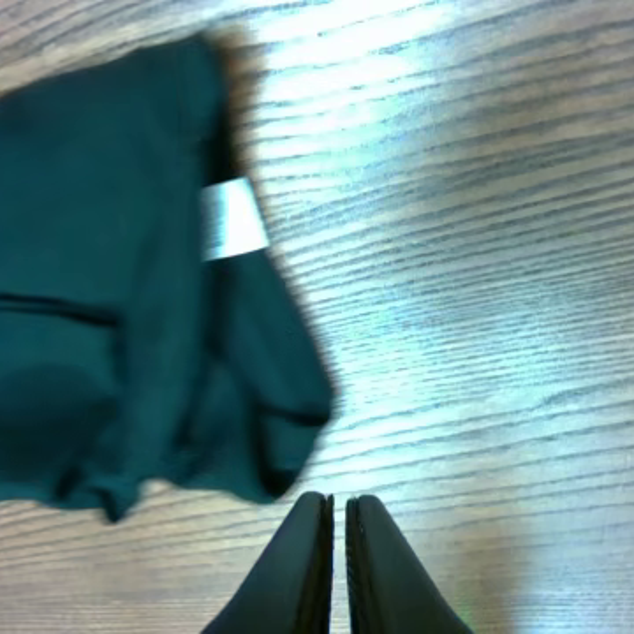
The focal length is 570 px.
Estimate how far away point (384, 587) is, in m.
0.062
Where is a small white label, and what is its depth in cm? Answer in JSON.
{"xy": [233, 221], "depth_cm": 20.6}
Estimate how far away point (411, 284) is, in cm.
20.8
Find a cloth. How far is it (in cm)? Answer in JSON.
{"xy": [30, 360], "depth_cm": 24.5}
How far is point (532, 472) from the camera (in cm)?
23.9
